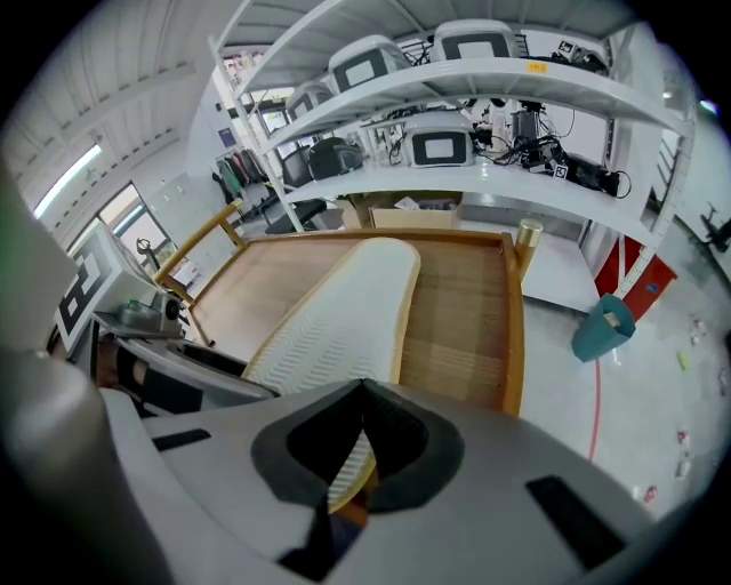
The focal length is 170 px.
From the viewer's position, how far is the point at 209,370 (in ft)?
0.239

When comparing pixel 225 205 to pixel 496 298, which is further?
pixel 225 205

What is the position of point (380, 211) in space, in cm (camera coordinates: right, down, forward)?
(8.7, -42.4, 80.0)

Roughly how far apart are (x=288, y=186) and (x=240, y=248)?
87.5cm

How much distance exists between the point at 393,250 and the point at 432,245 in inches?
2.29

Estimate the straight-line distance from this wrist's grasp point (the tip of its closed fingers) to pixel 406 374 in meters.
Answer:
0.044

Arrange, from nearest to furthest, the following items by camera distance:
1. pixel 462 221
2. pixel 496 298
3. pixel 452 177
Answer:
pixel 496 298 < pixel 452 177 < pixel 462 221

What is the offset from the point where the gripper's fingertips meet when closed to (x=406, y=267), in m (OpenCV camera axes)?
(0.052, -0.084, 0.070)

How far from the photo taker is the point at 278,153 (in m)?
3.396

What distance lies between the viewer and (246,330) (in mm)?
224

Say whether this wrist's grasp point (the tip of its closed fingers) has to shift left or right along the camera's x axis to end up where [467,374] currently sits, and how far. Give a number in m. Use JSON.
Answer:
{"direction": "right", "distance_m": 0.082}

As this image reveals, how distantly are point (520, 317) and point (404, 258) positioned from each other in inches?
4.85

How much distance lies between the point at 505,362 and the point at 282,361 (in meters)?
0.169

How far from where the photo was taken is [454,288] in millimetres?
159

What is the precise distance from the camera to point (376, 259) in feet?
0.619

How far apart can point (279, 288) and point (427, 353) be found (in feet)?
0.781

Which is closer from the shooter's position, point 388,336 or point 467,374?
point 467,374

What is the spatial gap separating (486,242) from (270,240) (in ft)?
1.567

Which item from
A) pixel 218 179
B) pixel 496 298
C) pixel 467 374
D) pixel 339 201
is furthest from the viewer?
pixel 218 179

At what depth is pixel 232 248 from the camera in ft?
9.523

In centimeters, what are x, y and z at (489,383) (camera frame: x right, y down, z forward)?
(8.8, 6.0, 9.8)

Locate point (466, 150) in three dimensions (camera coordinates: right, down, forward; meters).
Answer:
(0.438, -0.627, 0.536)

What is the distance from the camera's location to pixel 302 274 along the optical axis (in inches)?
10.45

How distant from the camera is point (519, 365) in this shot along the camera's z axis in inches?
3.42

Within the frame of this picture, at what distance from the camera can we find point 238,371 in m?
0.125
